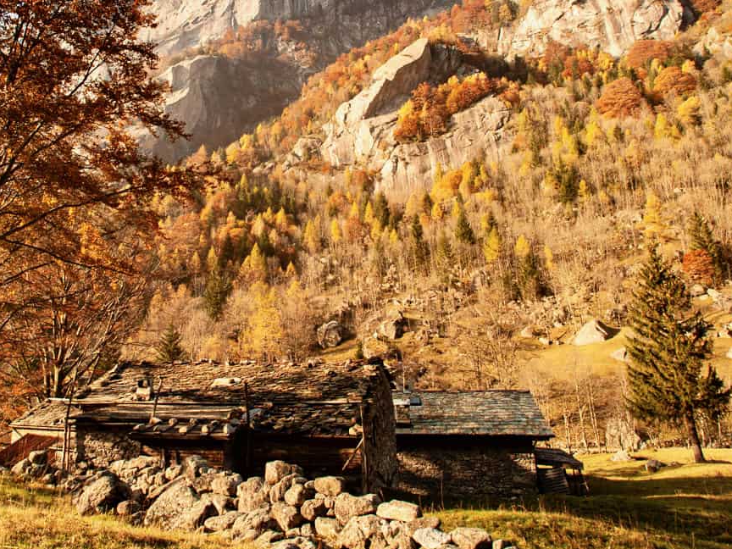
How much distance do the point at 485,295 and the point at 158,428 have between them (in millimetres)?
70345

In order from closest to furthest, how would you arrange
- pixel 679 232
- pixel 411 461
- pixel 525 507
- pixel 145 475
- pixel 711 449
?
pixel 145 475 → pixel 525 507 → pixel 411 461 → pixel 711 449 → pixel 679 232

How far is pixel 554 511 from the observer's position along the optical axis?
1458 centimetres

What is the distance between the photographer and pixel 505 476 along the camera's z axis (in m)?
24.3

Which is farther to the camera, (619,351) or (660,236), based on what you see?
(660,236)

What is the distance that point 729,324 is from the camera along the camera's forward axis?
65.7 m

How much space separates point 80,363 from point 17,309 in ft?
32.4

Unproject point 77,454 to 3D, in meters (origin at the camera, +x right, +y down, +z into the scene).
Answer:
(-9.21, 5.76, 14.65)

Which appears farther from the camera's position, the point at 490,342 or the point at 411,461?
the point at 490,342

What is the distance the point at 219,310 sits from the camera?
7529cm

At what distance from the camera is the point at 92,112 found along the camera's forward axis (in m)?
9.96

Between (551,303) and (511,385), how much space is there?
24.4 meters

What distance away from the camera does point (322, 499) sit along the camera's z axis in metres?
9.36

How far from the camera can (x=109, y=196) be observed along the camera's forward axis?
10331 mm

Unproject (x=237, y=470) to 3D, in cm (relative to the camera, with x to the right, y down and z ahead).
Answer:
(-415, 608, 1546)

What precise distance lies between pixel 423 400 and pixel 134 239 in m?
16.5

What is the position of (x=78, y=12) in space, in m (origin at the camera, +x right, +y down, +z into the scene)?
(-6.39, -5.81, 10.04)

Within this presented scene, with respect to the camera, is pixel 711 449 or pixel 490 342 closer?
pixel 711 449

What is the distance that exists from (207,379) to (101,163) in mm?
9864

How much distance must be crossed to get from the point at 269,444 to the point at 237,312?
201 feet

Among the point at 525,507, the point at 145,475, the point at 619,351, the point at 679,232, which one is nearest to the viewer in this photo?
the point at 145,475

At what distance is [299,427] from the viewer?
1529 cm

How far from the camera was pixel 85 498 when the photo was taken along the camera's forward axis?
864cm
